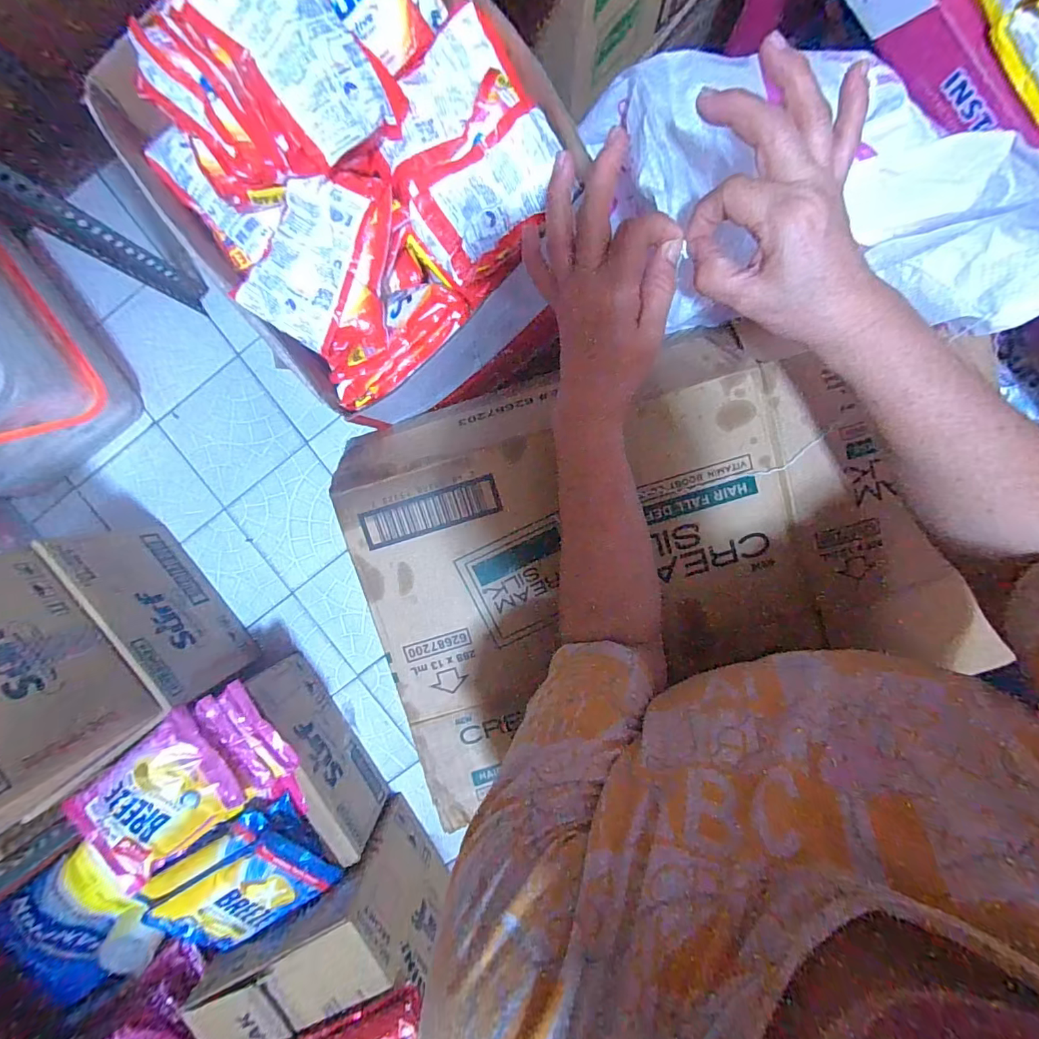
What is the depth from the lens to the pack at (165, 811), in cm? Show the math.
Edges: (94, 849), (218, 753)
Physical span parallel to the image plane ~ 21.7 cm
Span in pixels = sqrt((218 - 94)**2 + (849 - 753)**2) = 157 px
Focal length ~ 470 px
Distance from the camera = focal length * physical span / span in pixels = 470 * 21.7 / 157 = 65.0 cm
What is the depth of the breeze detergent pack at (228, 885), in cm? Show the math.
Edges: (164, 937), (311, 832)
Physical span parallel to the image plane ~ 27.1 cm
Span in pixels = sqrt((311 - 164)**2 + (937 - 832)**2) = 181 px
Distance from the camera = focal length * physical span / span in pixels = 470 * 27.1 / 181 = 70.4 cm
